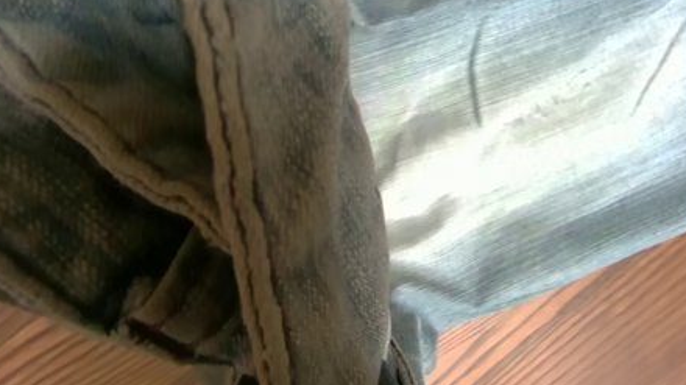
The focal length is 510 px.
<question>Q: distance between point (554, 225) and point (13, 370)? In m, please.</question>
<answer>0.306</answer>
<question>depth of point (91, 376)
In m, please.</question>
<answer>0.271</answer>
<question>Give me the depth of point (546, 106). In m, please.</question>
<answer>0.260</answer>
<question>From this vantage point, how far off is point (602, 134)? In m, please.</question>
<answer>0.274</answer>
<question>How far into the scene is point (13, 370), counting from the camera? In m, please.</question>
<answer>0.263</answer>
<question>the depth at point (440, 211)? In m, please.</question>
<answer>0.264</answer>
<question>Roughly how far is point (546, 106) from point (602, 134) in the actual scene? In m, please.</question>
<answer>0.040</answer>
